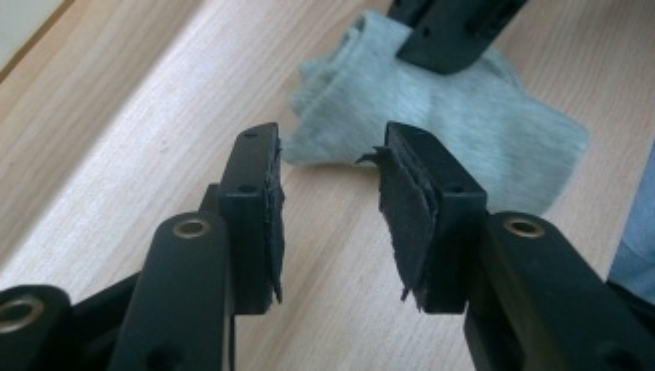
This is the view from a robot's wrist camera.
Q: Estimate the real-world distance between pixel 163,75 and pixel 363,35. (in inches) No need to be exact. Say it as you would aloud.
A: Three inches.
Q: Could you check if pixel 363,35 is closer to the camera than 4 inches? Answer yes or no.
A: No.
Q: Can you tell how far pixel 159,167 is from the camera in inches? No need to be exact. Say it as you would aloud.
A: Six inches.
